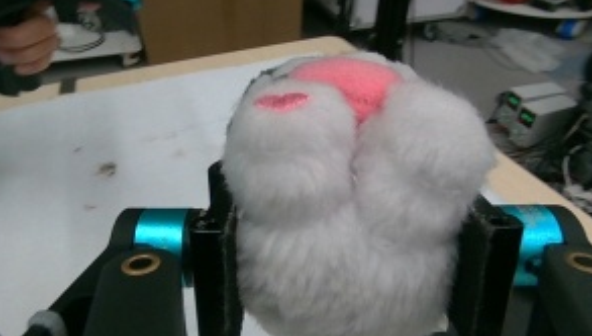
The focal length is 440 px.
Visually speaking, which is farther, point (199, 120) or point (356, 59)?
point (199, 120)

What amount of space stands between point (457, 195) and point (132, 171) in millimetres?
411

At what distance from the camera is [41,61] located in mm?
348

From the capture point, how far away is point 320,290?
7.9 centimetres

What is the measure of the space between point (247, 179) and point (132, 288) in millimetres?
27

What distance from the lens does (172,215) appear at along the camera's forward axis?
0.284ft

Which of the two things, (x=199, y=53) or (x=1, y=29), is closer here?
(x=1, y=29)

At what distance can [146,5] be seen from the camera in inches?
73.04

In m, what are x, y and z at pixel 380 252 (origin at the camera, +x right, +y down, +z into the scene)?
(0.016, 0.016, 0.081)

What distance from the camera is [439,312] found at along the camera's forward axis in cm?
8.9

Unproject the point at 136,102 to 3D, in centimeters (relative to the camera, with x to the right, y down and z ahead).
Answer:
(-20.0, -8.2, 54.7)

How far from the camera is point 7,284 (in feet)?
1.081

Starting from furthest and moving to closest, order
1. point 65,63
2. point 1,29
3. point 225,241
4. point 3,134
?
point 65,63 → point 3,134 → point 1,29 → point 225,241

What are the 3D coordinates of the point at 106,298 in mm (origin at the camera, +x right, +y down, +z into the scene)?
(-27, 18, 61)

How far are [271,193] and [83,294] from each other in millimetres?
35

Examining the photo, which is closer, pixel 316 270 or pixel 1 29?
pixel 316 270

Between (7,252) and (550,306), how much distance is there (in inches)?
15.82

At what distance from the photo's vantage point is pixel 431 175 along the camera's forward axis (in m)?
0.078

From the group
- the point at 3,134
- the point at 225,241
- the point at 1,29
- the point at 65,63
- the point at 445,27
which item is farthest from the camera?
the point at 445,27

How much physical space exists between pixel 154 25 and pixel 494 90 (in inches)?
61.73

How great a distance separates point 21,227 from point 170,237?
36.7 cm

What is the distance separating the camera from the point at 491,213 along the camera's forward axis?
0.274 ft

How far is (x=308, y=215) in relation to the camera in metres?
0.078
